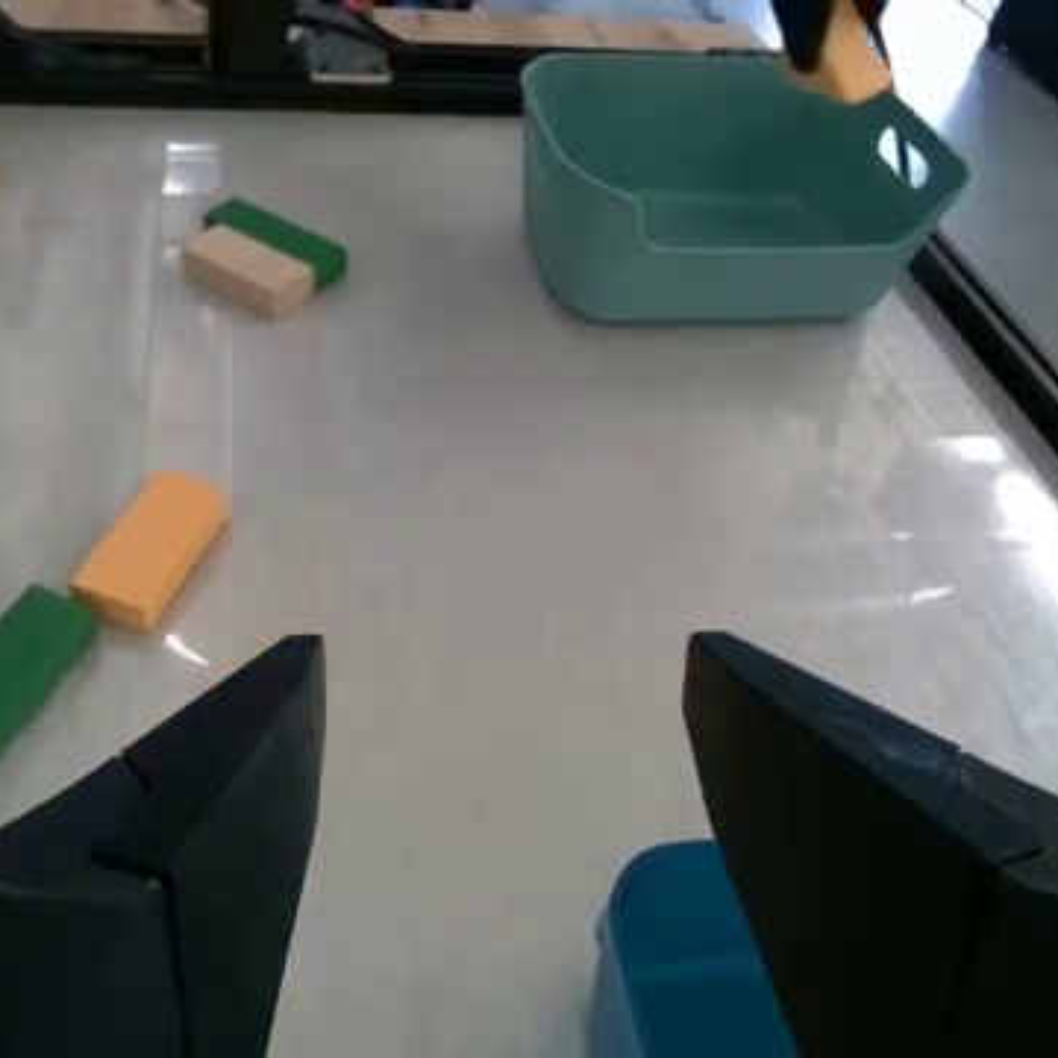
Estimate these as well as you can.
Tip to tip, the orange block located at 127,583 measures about 2.4 in.
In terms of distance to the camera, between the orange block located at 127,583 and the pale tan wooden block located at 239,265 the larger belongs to the pale tan wooden block.
